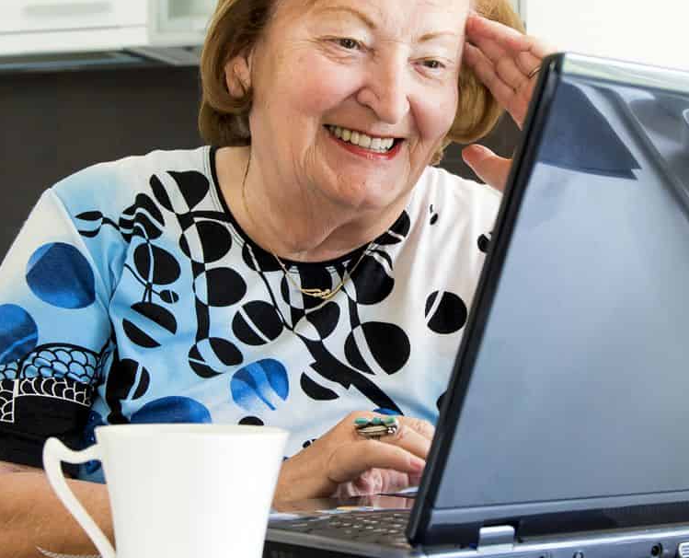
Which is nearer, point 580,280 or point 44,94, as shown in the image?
point 580,280

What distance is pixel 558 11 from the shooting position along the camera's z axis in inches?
114

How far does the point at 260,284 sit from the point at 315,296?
6 cm

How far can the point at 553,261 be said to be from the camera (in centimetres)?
66

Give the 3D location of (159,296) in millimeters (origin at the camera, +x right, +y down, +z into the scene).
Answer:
(-177, 17, 1300)

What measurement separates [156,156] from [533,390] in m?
0.82

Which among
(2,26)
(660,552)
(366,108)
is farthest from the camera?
(2,26)

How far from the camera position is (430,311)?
53.4 inches

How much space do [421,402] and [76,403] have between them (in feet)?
1.07

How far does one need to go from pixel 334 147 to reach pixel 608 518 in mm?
627

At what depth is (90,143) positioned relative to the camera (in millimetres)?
3703

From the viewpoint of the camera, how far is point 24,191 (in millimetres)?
3776

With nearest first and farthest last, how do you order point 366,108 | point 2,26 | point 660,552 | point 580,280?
1. point 580,280
2. point 660,552
3. point 366,108
4. point 2,26

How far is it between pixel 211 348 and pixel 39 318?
17 cm

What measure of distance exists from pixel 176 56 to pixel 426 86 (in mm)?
2219

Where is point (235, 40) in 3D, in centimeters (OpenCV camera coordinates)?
(-12, -25, 145)

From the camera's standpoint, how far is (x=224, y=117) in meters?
1.54

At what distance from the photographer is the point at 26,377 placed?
3.90 feet

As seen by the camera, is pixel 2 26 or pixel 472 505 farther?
pixel 2 26

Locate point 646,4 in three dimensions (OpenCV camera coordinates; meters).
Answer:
(0.64, -0.59, 2.84)

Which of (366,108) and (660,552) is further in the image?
(366,108)

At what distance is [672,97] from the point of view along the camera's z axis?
2.15ft

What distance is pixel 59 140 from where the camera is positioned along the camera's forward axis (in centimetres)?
373
